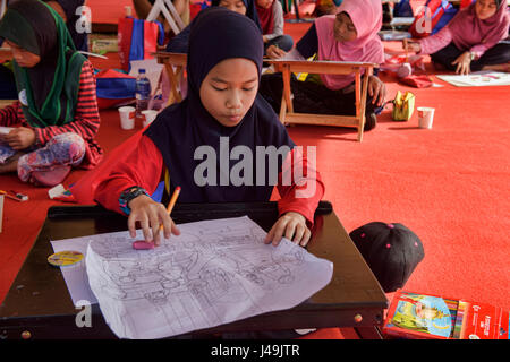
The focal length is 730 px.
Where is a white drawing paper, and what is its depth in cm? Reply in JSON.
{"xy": [197, 277], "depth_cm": 113.8}
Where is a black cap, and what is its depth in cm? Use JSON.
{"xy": [389, 251], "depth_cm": 165.8}
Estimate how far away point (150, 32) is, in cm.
386.7
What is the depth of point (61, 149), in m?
2.419
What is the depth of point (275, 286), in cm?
112.1
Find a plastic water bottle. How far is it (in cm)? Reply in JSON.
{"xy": [142, 92], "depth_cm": 322.2}
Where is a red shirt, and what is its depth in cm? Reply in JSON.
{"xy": [151, 177], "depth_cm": 149.5}
